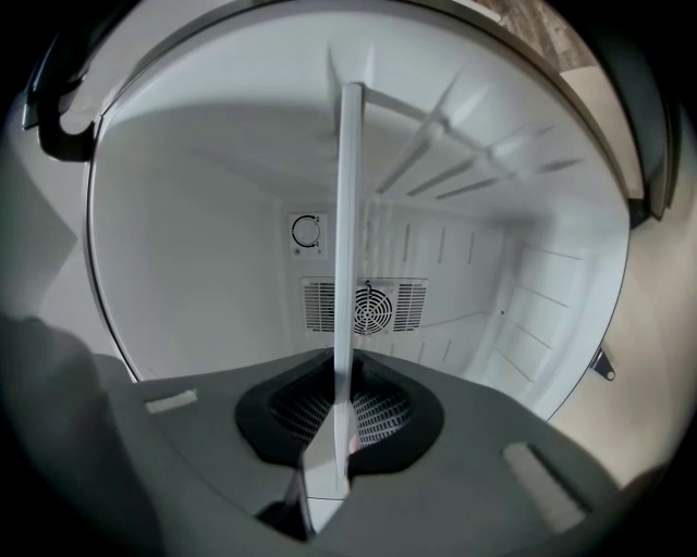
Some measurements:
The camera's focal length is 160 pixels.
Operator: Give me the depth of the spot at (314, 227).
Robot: Approximately 23.2 cm.
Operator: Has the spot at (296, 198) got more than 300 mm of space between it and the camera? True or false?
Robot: False.
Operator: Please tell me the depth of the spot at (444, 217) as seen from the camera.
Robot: Approximately 22.7 cm.
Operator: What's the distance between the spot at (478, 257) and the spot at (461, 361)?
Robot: Approximately 23.8 cm.
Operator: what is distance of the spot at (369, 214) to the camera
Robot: Approximately 22.9 cm.
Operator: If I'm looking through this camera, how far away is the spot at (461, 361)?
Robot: Approximately 30.5 cm.
